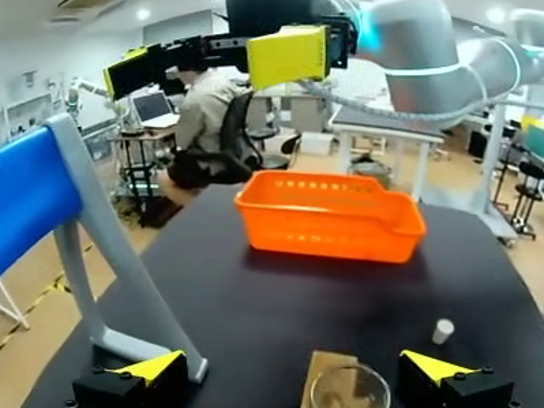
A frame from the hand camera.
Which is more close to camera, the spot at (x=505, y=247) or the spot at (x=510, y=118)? The spot at (x=505, y=247)
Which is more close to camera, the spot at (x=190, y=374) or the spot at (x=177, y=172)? The spot at (x=190, y=374)
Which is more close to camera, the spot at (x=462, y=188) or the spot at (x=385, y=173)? The spot at (x=385, y=173)
